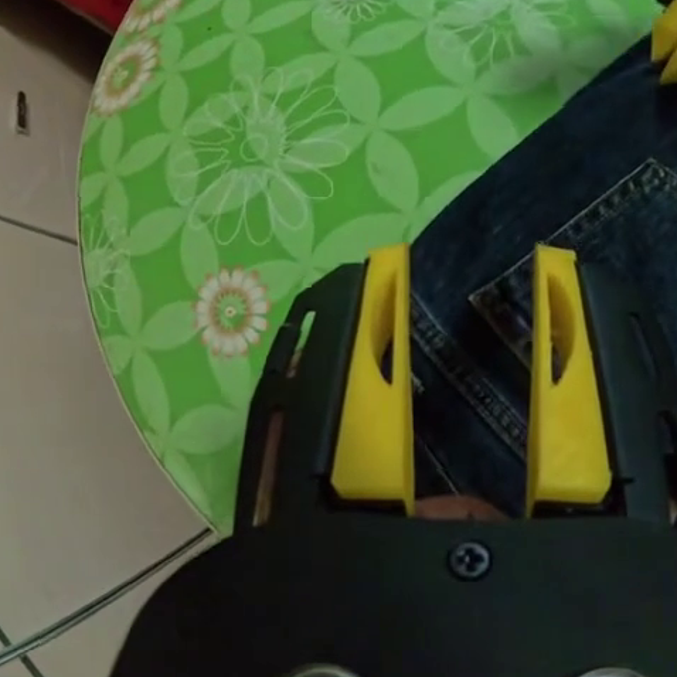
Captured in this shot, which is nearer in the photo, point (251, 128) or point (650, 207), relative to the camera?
point (650, 207)

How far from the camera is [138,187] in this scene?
0.391 meters

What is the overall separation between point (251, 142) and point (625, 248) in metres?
0.348

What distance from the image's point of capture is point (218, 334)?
0.352 m

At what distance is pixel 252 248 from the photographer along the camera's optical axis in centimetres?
34.5

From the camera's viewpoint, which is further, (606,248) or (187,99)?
(187,99)

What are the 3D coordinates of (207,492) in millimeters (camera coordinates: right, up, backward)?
(-124, -141, -357)

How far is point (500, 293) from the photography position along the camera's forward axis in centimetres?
27.5

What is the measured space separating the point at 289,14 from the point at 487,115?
26.1 centimetres

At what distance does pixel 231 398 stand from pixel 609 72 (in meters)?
0.460

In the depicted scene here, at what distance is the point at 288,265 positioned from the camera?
1.099 feet

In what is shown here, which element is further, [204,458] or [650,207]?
[204,458]

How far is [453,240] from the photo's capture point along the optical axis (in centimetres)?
29.1

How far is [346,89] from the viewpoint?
327mm

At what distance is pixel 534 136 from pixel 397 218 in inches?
5.51

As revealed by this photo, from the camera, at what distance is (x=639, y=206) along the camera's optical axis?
0.241 meters

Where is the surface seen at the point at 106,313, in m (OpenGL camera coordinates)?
(-0.245, 0.015, -0.395)

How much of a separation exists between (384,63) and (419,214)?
0.534ft

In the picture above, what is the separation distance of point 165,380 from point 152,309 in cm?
6.7

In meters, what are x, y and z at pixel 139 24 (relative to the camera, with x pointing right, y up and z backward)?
(-0.318, 0.406, -0.427)

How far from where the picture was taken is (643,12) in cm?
23.8
